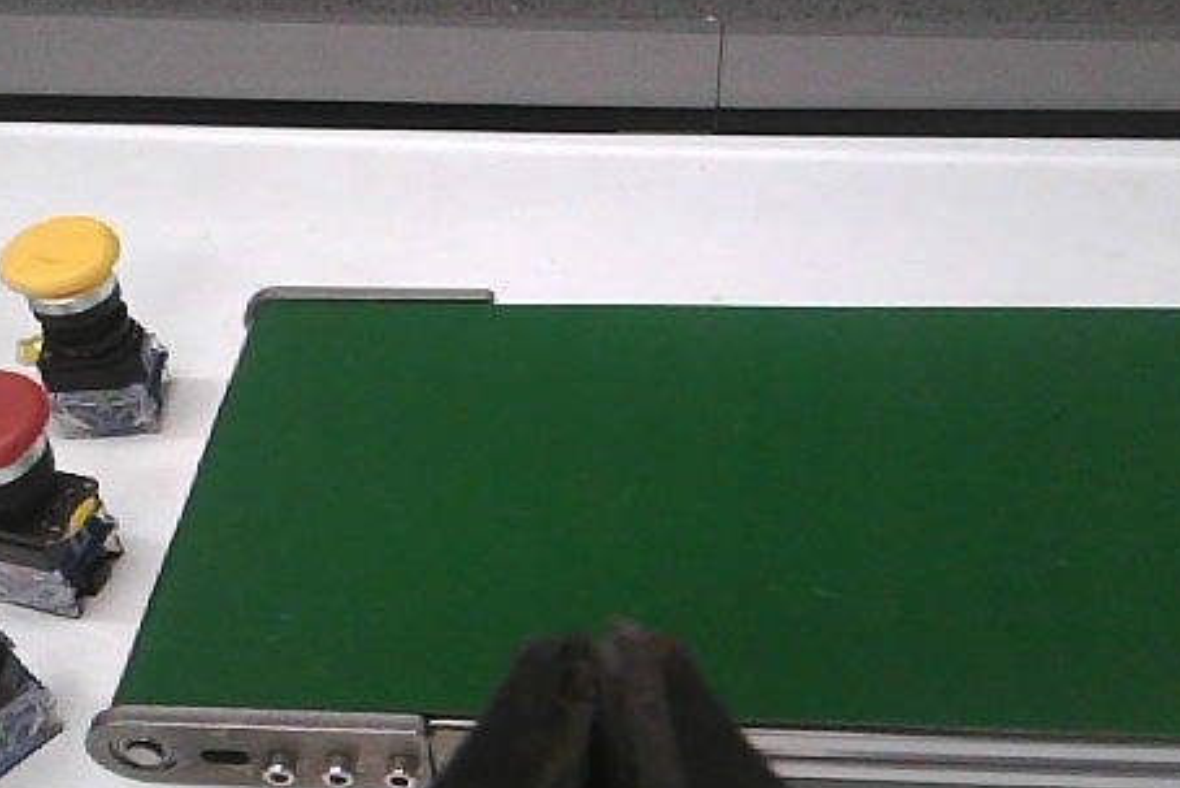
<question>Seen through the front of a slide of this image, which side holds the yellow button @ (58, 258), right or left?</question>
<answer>Left</answer>
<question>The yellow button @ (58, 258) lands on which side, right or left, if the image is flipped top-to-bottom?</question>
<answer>Left</answer>
